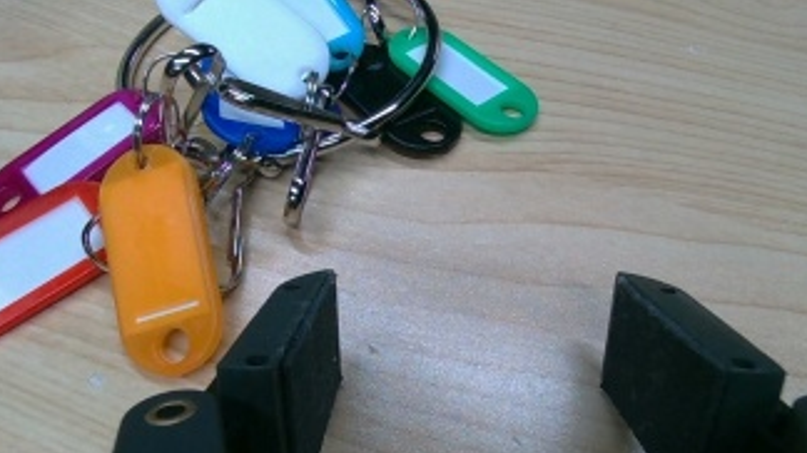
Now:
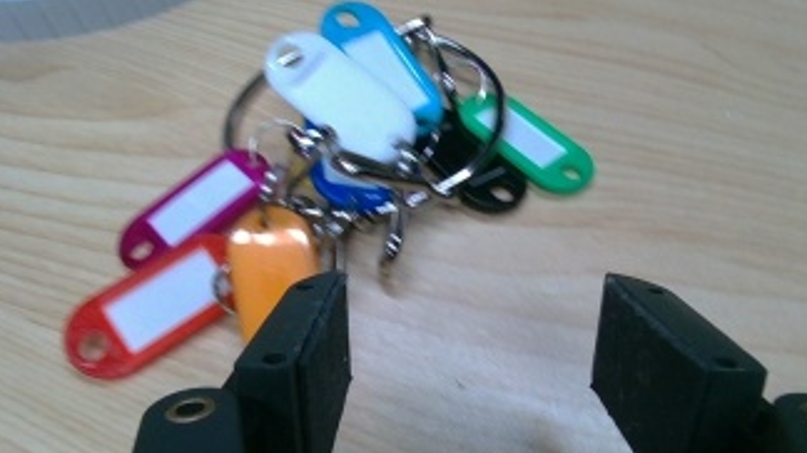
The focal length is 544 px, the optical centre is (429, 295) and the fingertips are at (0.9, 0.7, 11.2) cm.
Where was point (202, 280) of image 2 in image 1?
[74, 234]
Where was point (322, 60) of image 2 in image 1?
out of view
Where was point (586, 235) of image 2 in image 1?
[527, 180]
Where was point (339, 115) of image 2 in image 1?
[240, 44]
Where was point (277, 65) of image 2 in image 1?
out of view
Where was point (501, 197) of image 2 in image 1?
[431, 139]
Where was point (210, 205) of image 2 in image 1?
[92, 150]
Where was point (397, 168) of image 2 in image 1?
[305, 103]
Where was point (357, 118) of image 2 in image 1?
[263, 49]
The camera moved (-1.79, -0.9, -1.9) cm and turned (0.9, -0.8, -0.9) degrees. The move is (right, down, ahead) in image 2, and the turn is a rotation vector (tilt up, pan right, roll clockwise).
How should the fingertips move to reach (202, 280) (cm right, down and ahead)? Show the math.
In image 1: (74, 234)
Lens distortion: small
With the camera's turn undone = (74, 234) rotated by (-0.9, 0.8, 0.9) degrees = (86, 238)
Shift in x = 86 - 202 = -116 px
Pixels from centre = 86 - 429 = -343 px
Depth = (focal length * move right - pixels from centre * move ahead) / shift = (544 * (-1.79) - (-343) * (-1.9)) / (-116) = (-973.76 - 651.7) / (-116) = -1625.46 / (-116) = 14.0 cm
Right of the camera = (x - centre x) * depth / focal length = (202 - 429) * 14.0 / 544 = -5.8 cm
Down from the camera = (y - centre y) * depth / focal length = (280 - 295) * 14.0 / 544 = -0.4 cm
Offset = (right, down, depth) - fingertips = (-5.8, -0.4, 14.0) - (0.9, 0.7, 11.2) = (-6.7, -1.1, 2.8) cm
If I closed now, would that point be between the fingertips? no
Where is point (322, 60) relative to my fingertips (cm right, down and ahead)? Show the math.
In image 1: out of view, so can't triangulate
Estimated depth ≈ 15.2 cm
Right of the camera = (x - centre x) * depth / focal length = (322 - 429) * 15.2 / 544 = -3.0 cm
Down from the camera = (y - centre y) * depth / focal length = (60 - 295) * 15.2 / 544 = -6.6 cm
Offset = (right, down, depth) - fingertips = (-3.0, -6.6, 15.2) - (0.9, 0.7, 11.2) = (-3.9, -7.3, 4.0) cm
If I closed now, would that point be between the fingertips? no
